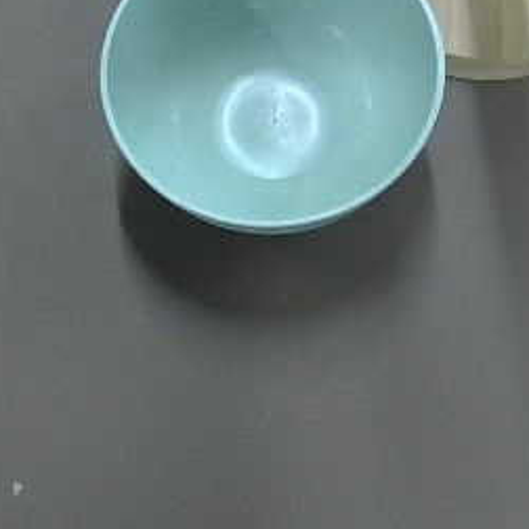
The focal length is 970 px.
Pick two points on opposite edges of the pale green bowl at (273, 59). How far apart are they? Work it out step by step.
Real size ≈ 13.3 cm
Edges: (101, 75), (443, 75)
Apparent size = 443 - 101 = 342 px
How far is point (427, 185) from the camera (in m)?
0.417
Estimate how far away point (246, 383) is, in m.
0.399
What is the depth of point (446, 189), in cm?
41.6
